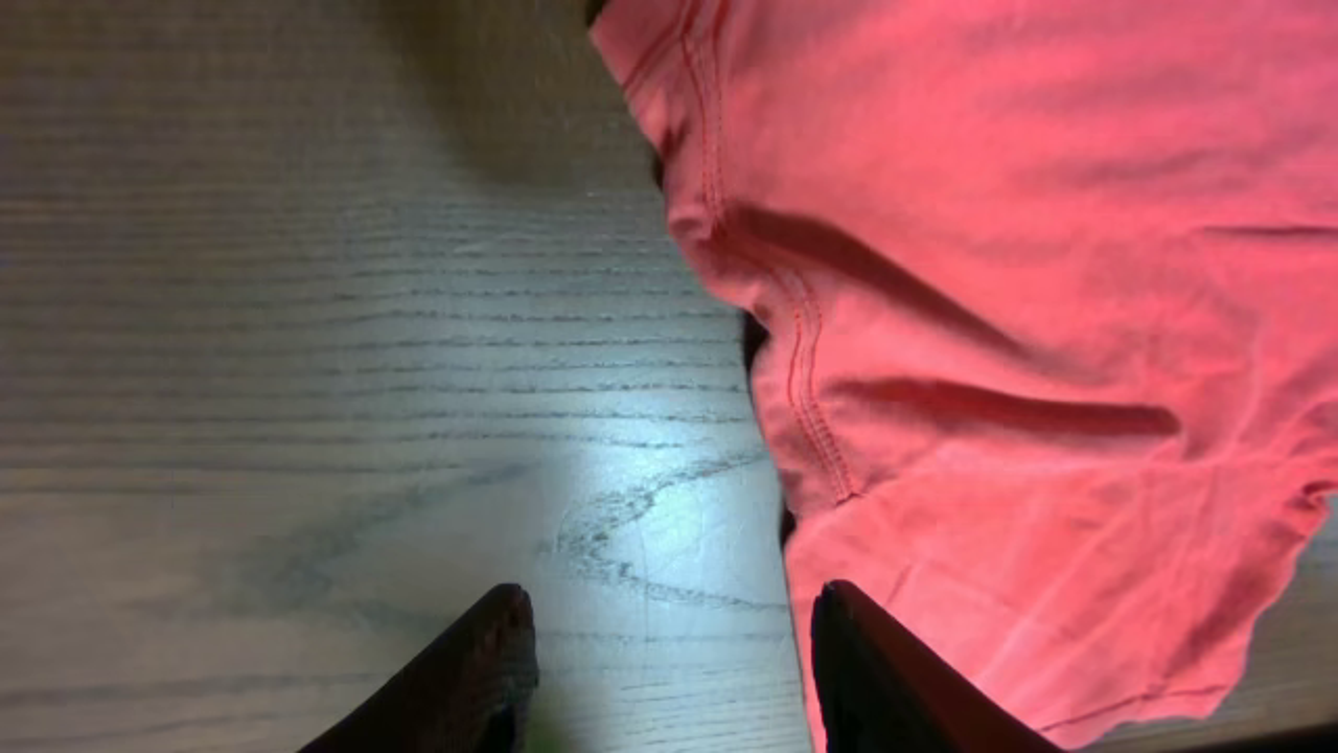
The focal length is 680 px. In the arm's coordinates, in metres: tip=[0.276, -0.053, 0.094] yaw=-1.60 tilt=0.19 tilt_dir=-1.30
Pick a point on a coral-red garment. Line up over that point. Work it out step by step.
Coral-red garment: at (1000, 189)
Spot straight below the gripper: (603, 349)
Gap right in the picture: about 0.114 m
Gap up in the picture: about 0.043 m
Picture right, in the arm's axes = (cos(yaw), sin(yaw)) = (cos(-1.60), sin(-1.60)) = (-0.029, -1.000)
Picture up, in the arm's axes = (-sin(yaw), cos(yaw)) = (1.000, -0.029)
Move = gap right * picture right + gap up * picture up = 0.114 * (-0.029, -1.000) + 0.043 * (1.000, -0.029) = (0.040, -0.115) m
Goal = tip + move = (0.276, -0.053) + (0.040, -0.115) = (0.316, -0.168) m
Length of the move = sqrt(0.040^2 + (-0.115)^2) = 0.122 m
Lined up before the move (within 0.02 m)? 0.122 >= 0.02, so no
